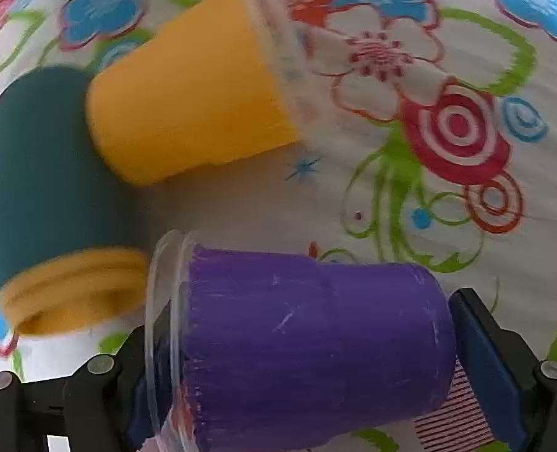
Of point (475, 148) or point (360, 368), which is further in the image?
point (475, 148)

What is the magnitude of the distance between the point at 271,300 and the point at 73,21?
9.35 inches

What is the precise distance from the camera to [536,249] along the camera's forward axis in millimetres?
142

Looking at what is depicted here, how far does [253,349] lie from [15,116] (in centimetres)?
13.6

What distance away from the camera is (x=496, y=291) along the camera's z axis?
5.56 inches

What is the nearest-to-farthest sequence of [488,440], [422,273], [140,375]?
[140,375]
[422,273]
[488,440]

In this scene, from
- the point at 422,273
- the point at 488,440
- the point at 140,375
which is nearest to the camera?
the point at 140,375

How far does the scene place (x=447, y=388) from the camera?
9.4cm

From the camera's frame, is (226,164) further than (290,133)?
Yes

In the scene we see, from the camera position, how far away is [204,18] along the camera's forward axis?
0.11m

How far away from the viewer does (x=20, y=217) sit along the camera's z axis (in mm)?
114

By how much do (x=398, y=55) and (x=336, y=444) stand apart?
18.2 centimetres

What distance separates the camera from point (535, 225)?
14.4cm

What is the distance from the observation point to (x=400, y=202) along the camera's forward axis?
15.4 cm

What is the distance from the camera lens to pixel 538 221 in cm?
14.4

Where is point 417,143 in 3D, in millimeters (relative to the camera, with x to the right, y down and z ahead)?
(62, -36, 159)

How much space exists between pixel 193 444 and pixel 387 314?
6.0cm

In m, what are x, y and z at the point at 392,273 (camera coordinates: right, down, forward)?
(0.031, 0.014, 0.102)

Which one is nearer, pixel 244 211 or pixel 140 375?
pixel 140 375

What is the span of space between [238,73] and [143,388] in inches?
3.52

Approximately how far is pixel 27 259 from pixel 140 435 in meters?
0.07

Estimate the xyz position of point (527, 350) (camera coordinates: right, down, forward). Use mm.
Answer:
(59, 32, 74)

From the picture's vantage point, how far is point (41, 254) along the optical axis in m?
0.11
